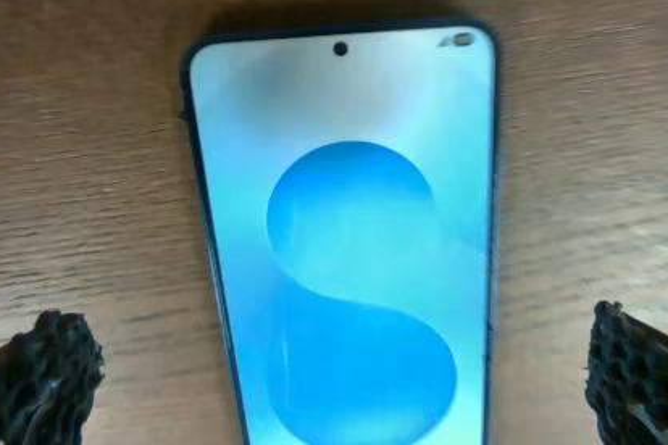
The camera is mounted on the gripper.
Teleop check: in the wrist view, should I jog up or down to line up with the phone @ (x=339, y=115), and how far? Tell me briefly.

Just 2.6 cm up.

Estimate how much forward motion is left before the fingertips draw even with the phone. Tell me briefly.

About 4.5 cm along the axis.

